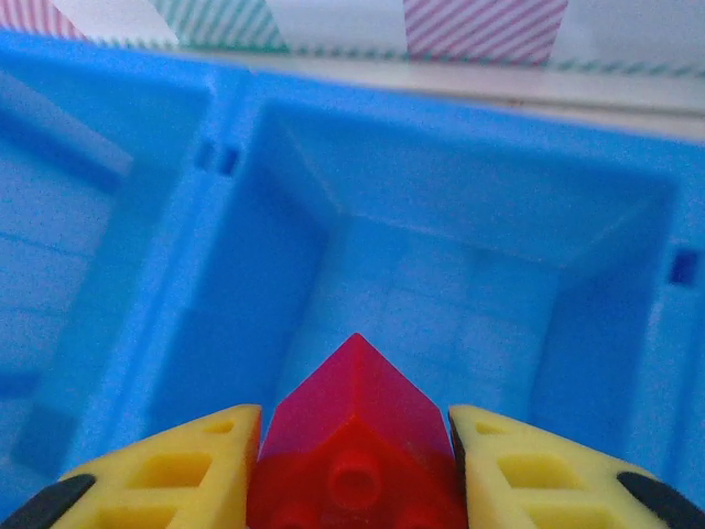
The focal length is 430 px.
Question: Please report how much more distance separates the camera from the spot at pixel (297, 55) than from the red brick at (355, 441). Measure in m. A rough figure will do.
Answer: by 0.24 meters

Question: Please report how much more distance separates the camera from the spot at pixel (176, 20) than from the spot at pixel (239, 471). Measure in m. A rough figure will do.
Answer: by 0.24 meters

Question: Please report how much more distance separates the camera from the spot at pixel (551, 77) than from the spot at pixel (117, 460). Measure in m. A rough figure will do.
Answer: by 0.20 meters

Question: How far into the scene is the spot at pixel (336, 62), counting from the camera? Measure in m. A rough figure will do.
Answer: Depth: 0.29 meters.

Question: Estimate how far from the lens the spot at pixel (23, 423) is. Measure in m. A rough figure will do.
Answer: Maybe 0.27 meters.

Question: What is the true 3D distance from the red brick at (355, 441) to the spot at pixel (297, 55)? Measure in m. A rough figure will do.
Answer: I'd say 0.30 meters.

